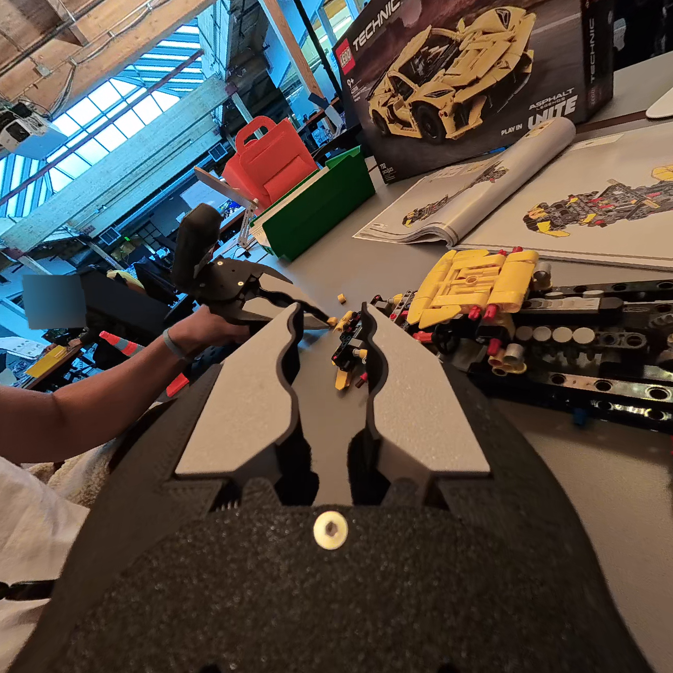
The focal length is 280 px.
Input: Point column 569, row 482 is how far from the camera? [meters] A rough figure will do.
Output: Depth: 0.13 meters.
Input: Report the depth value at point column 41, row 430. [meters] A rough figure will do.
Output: Point column 41, row 430 sits about 0.33 meters away.
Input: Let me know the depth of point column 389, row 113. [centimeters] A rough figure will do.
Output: I'd say 53 centimeters.
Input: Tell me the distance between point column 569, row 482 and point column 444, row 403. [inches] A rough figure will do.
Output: They're about 4 inches apart.
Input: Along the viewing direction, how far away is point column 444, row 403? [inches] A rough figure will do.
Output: Approximately 3 inches.
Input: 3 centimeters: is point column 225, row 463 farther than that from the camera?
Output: yes
